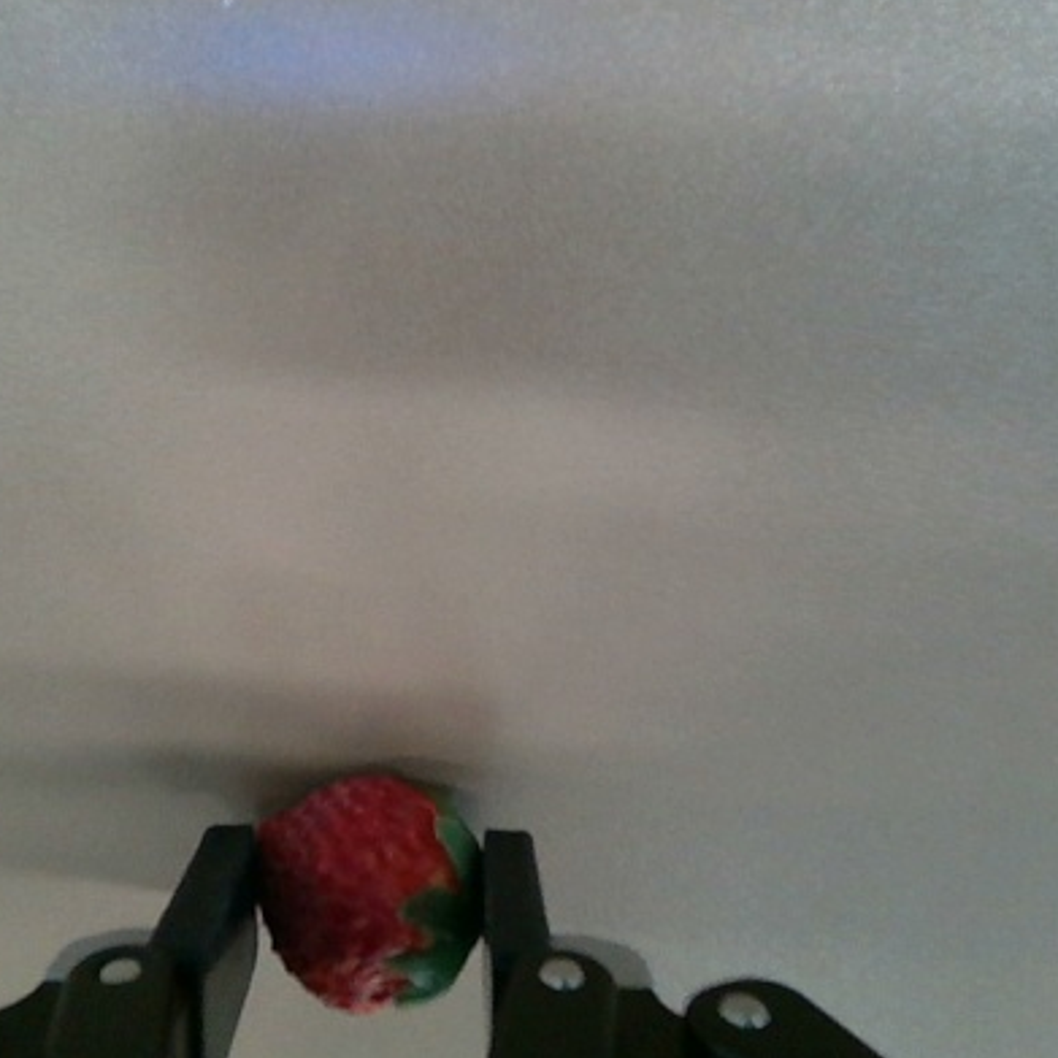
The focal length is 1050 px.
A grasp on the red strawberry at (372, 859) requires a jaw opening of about 3 cm.
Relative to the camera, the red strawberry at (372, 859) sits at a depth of 14 cm.
